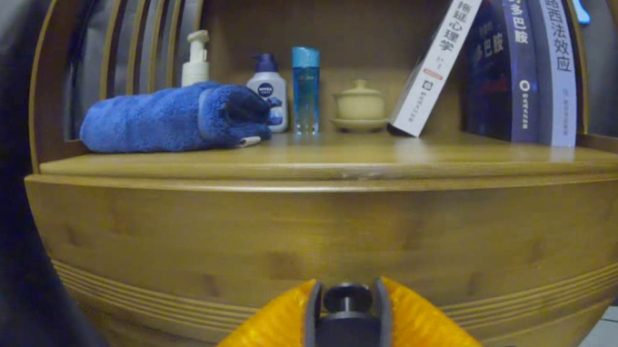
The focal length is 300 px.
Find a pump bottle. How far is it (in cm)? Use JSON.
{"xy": [196, 62], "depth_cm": 37.1}
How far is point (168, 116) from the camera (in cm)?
19.9
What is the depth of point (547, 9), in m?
0.227
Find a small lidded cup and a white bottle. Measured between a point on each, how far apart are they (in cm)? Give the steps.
Small lidded cup: at (359, 104), depth ≈ 39.4 cm
White bottle: at (268, 89), depth ≈ 41.9 cm
Difference across the image ≈ 14.0 cm
Depth difference = 41.9 - 39.4 = 2.5 cm
Distance = √(difference across the image² + depth difference²) = √(14.0² + 2.5²) = 14.2 cm
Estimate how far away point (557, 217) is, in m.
0.161
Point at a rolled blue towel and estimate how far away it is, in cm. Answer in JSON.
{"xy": [171, 118], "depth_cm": 20.0}
